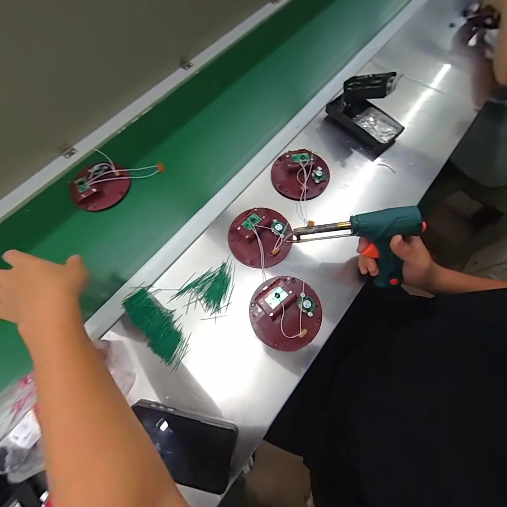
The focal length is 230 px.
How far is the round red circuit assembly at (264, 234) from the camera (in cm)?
43.8
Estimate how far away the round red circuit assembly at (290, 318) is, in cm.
38.9
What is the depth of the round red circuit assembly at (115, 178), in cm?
49.5
